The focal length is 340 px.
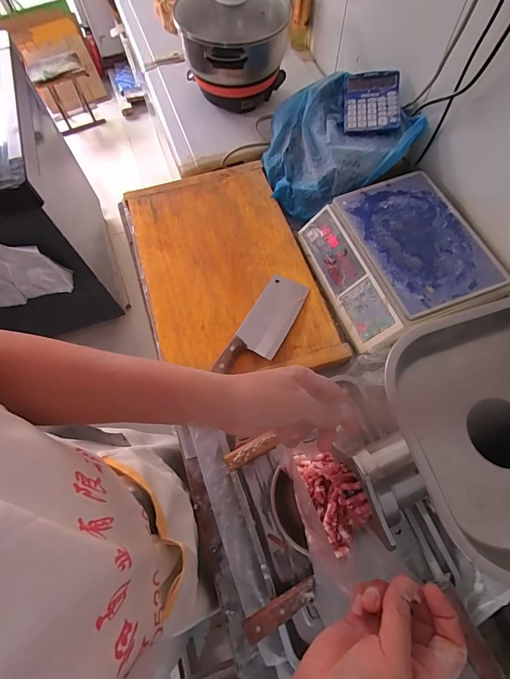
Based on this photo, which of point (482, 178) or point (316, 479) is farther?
point (482, 178)

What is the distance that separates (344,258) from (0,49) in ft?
4.674

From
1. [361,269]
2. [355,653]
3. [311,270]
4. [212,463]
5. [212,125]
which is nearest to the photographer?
[355,653]

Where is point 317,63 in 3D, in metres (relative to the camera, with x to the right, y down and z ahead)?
(0.207, -0.916, 1.119)

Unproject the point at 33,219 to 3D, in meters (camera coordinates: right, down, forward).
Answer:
(-0.644, -0.349, 0.980)

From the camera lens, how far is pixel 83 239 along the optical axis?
156.8 cm

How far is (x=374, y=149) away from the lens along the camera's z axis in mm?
750

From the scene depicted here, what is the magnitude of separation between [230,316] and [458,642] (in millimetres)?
562

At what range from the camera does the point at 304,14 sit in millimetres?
1062

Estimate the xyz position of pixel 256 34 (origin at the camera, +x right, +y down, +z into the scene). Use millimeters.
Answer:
(5, -788, 870)

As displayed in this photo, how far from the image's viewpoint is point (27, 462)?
0.253 metres

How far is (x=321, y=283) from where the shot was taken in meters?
0.766

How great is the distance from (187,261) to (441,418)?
616 mm

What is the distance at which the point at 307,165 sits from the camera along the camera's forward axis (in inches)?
31.16

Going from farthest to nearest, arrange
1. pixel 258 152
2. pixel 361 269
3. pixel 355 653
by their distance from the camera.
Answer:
pixel 258 152, pixel 361 269, pixel 355 653

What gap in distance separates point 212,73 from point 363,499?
102.3 cm

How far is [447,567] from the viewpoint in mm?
525

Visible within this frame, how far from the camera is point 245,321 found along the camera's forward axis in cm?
69.6

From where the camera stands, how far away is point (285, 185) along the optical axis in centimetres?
81.4

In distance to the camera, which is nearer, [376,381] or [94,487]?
[94,487]

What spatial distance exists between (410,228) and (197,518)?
705 millimetres

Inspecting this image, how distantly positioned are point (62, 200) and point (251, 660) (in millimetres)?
1872

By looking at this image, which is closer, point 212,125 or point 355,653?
point 355,653
